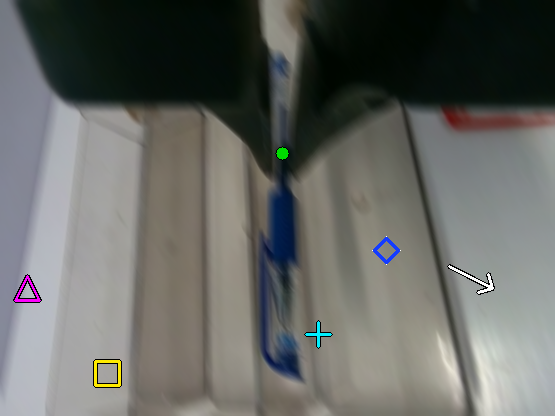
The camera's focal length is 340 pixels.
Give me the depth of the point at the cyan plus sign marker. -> 7.6 in
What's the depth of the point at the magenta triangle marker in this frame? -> 14.7 in
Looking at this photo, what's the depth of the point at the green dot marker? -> 5.6 in
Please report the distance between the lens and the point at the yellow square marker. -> 10.8 in
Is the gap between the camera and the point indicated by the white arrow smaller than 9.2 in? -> yes
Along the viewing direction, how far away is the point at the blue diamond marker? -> 7.3 in
